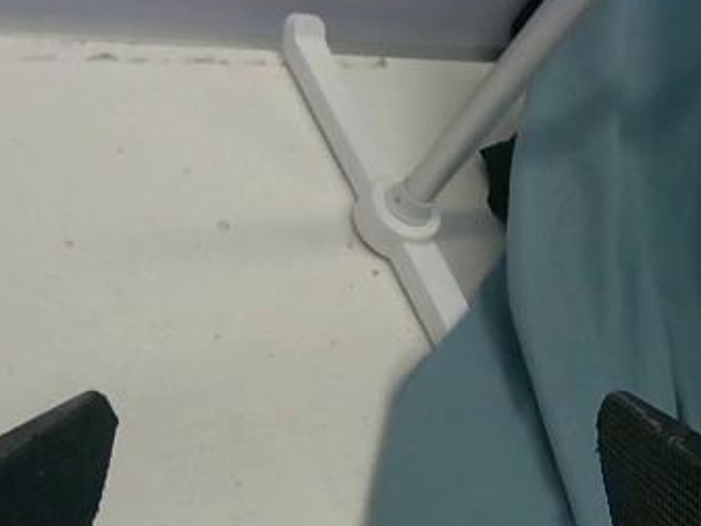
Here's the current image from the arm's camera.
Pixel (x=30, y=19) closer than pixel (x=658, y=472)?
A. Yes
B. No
B
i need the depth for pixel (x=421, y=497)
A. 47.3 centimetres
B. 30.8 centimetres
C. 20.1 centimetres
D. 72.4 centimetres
A
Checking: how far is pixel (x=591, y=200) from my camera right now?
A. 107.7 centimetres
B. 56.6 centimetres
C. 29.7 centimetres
B
